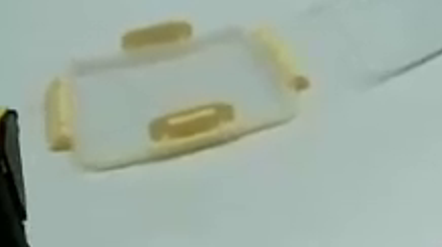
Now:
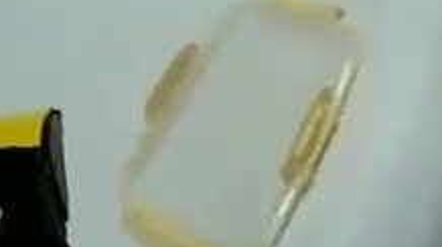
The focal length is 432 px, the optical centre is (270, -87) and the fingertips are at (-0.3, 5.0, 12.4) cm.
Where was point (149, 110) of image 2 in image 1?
[124, 43]
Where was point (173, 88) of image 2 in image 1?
[151, 42]
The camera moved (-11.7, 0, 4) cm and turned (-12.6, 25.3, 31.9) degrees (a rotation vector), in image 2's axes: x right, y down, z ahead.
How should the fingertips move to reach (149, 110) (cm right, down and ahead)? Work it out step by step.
In image 1: (124, 43)
Lens distortion: large, but it has little effect on this depth
With the camera's turn undone = (124, 43) rotated by (12.6, -25.3, -31.9) degrees = (-19, 90)
Disparity in x = -19 - 149 = -168 px
Pixels from centre = -19 - 270 = -289 px
Depth = (focal length * move right - pixels from centre * move ahead) / disparity = (432 * (-11.7) - (-289) * 4) / (-168) = (-5054.4 - (-1156)) / (-168) = -3898.4 / (-168) = 23.2 cm
Right of the camera ≈ -7.3 cm
Down from the camera ≈ 11.8 cm
Offset = (right, down, depth) - fingertips = (-7.3, 11.8, 23.2) - (-0.3, 5.0, 12.4) = (-7.0, 6.8, 10.8) cm
Between the fingers? no
